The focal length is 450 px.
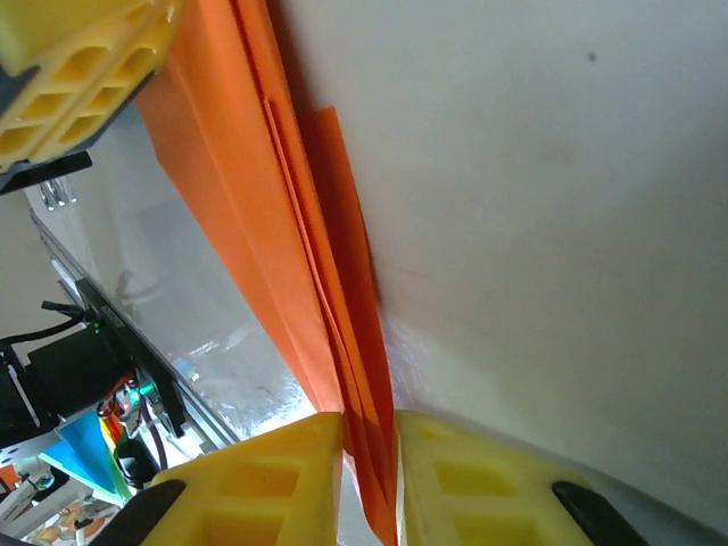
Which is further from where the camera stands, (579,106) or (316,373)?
(316,373)

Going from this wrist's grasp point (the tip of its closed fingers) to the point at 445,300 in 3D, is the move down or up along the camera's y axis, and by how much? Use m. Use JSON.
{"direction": "up", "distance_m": 0.029}

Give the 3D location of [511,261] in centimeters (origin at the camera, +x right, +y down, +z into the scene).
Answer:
(2.1, -0.2, 6.4)

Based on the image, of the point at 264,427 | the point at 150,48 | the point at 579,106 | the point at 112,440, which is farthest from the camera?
the point at 112,440

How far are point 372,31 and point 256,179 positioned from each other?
0.043 m

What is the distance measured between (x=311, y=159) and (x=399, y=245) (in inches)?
0.96

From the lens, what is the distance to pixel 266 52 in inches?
3.07

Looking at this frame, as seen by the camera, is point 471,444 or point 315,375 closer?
point 471,444

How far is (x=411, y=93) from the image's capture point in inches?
2.56

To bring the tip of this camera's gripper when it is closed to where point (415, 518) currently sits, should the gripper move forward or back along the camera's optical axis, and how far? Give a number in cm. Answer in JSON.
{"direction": "back", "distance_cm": 3.4}

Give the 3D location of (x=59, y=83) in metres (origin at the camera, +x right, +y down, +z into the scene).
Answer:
(-0.055, -0.035, 0.081)

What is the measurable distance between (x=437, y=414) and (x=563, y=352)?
37 mm

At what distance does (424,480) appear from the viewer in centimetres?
6.4

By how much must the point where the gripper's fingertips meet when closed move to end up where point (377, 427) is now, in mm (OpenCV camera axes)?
(2, -1, 2)

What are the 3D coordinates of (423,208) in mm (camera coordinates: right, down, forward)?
(10, -10, 73)

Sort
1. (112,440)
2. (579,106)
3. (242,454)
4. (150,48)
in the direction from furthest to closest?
(112,440) > (150,48) > (242,454) > (579,106)

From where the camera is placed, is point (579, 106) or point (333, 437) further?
point (333, 437)

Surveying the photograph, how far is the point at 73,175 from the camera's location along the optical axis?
27.4 centimetres

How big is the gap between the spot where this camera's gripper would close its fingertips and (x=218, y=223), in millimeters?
76

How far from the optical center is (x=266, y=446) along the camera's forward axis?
7.4 cm

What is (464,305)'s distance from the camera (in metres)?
0.075

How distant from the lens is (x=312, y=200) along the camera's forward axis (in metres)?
0.084

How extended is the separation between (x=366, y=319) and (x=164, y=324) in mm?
198

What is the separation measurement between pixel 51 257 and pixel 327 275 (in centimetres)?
64.8

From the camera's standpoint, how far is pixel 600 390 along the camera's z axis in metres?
0.062

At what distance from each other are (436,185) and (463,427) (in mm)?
49

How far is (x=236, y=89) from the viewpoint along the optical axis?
8.8cm
